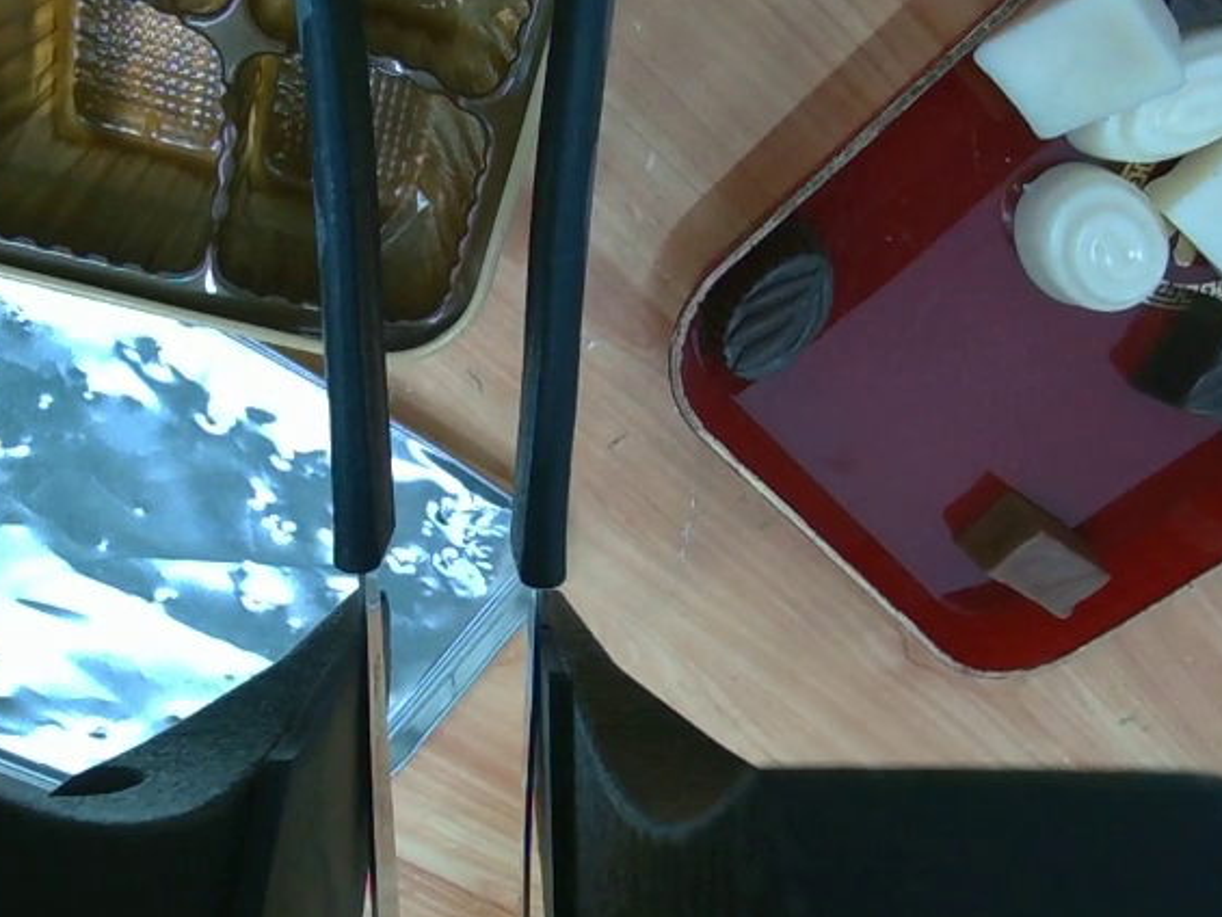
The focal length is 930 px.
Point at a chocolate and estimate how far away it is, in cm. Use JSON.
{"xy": [1021, 546], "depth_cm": 24.8}
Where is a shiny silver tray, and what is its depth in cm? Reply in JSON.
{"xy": [29, 563], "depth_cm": 25.6}
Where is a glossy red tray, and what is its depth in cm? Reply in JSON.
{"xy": [952, 394], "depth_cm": 23.9}
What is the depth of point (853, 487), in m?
0.253
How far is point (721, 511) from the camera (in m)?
0.259
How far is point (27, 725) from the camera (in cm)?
29.0
